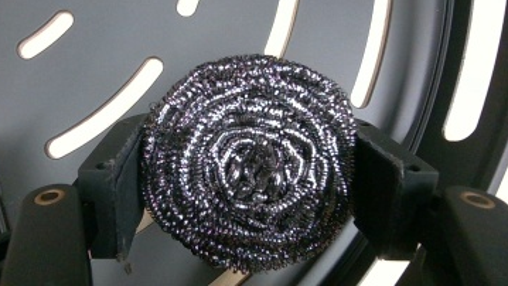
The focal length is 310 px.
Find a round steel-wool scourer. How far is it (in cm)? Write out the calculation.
Position in the image: (249, 140)
Opposite edges: (143, 163), (353, 163)
Size in the image = 353 - 143 = 210 px
Physical size: about 5.5 cm
Distance = focal length * physical size / size in the image = 310 * 5.5 / 210 = 8.1 cm
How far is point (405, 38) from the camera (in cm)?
13.2
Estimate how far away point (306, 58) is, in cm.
13.0
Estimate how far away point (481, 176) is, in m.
0.094
